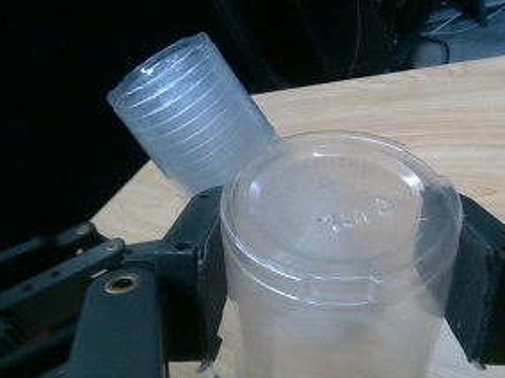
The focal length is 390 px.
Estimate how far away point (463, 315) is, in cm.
8.2
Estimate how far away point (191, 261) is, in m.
0.071
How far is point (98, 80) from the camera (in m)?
1.174
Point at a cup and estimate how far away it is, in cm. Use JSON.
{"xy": [340, 212], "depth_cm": 8.2}
